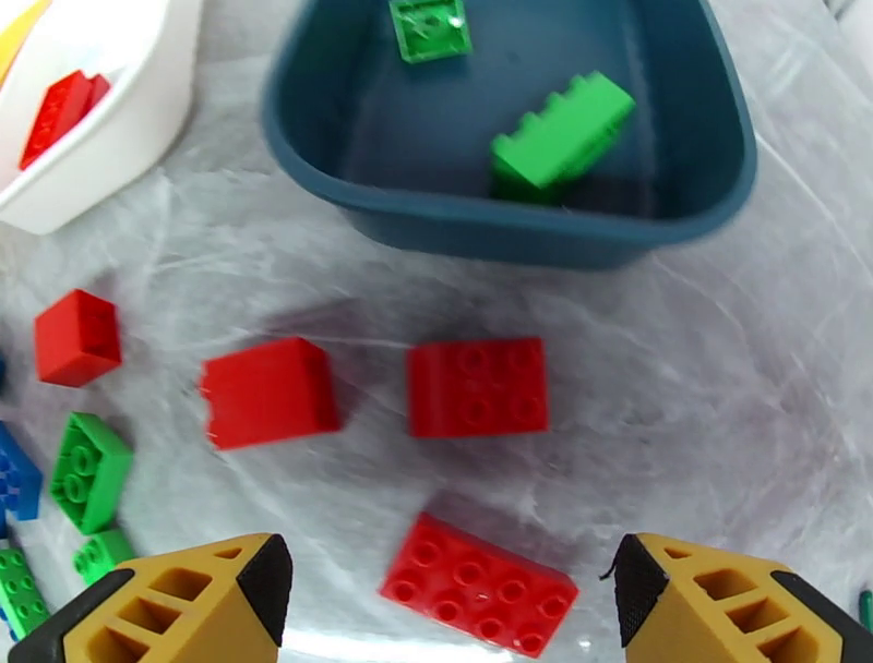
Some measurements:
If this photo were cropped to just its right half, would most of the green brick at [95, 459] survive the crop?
no
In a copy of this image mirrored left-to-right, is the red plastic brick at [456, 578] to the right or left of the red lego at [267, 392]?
left
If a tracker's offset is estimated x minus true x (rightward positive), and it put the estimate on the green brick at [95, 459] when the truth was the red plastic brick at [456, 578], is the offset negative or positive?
negative
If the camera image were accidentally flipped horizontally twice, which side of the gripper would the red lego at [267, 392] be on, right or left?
left
